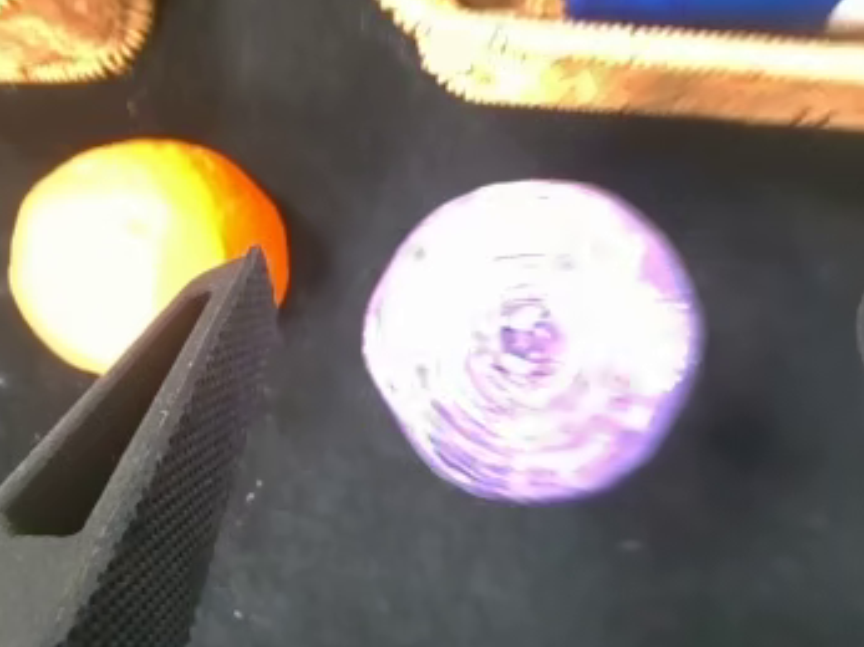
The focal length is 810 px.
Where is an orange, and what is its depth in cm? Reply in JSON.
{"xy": [113, 245], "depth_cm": 21.1}
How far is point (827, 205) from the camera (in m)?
0.259
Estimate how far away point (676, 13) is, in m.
0.213
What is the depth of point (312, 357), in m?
0.277
